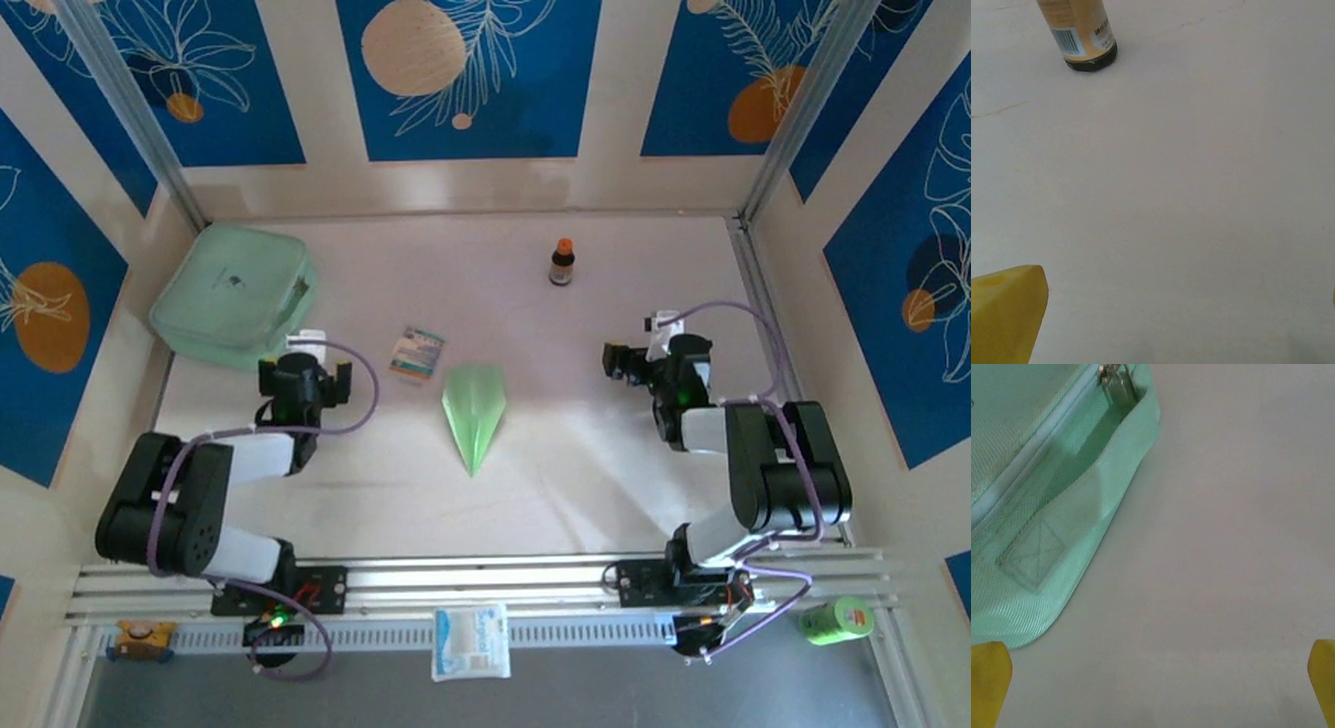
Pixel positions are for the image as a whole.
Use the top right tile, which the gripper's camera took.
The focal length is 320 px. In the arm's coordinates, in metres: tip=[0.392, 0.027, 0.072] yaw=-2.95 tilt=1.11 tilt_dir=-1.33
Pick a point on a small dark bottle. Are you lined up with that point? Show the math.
Small dark bottle: pixel (1078, 21)
Where the gripper would land if lowered vertically: (1204, 324)
Gap right in the image ≈ -0.081 m
Gap up in the image ≈ 0.189 m
Image right, in the arm's axes = (cos(yaw), sin(yaw)) = (cos(-2.95), sin(-2.95)) = (-0.982, -0.190)
Image up, in the arm's axes = (-sin(yaw), cos(yaw)) = (0.190, -0.982)
Move = gap right × image right + gap up × image up = -0.081 × (-0.982, -0.190) + 0.189 × (0.190, -0.982) = (0.115, -0.170) m
Goal = tip + move = (0.392, 0.027) + (0.115, -0.170) = (0.507, -0.143) m
Length of the move = √(0.115² + (-0.170)²) = 0.205 m
Lined up (within 0.02 m)? 0.205 ≥ 0.02, so no
